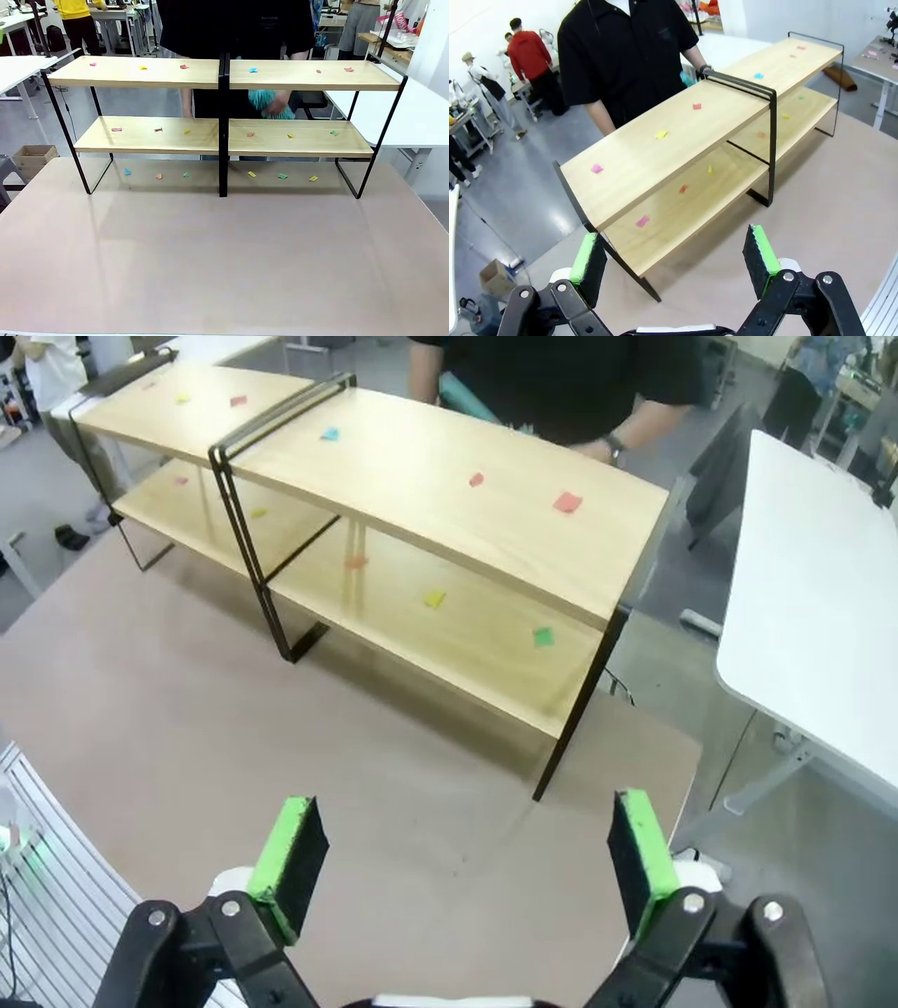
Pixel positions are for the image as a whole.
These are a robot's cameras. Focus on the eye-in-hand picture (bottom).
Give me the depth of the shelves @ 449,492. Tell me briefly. Somewhere near 0.419 m.
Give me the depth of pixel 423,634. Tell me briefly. Somewhere near 0.558 m.
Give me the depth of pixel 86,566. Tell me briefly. Somewhere near 0.834 m.
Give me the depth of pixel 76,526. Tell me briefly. Somewhere near 2.083 m.
